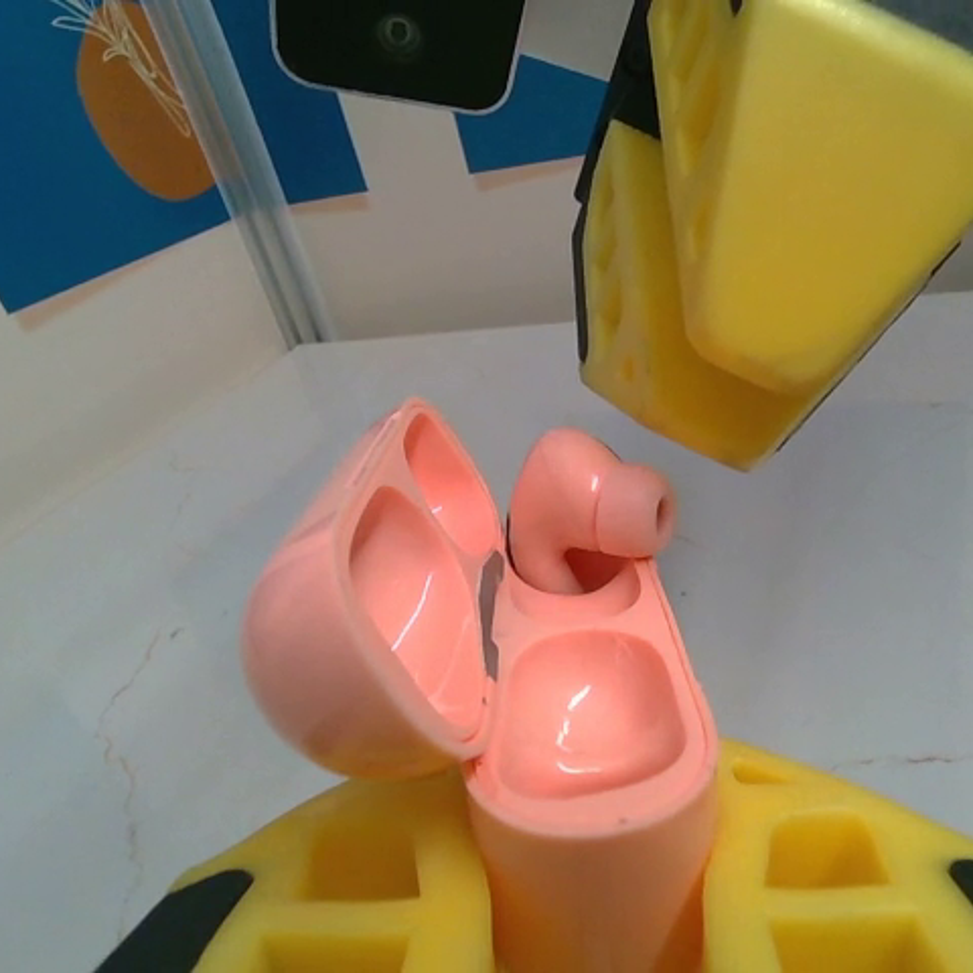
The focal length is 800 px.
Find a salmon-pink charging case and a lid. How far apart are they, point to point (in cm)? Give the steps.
Salmon-pink charging case: at (584, 751), depth ≈ 7.0 cm
Lid: at (365, 629), depth ≈ 6.2 cm
Gap in the image plane ≈ 2.1 cm
Depth gap = 7.0 - 6.2 = 0.8 cm
Total distance = √(gap in the image plane² + depth gap²) = √(2.1² + 0.8²) = 2.2 cm
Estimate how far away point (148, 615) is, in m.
0.43
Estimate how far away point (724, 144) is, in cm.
7.9
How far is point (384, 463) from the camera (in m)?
0.08
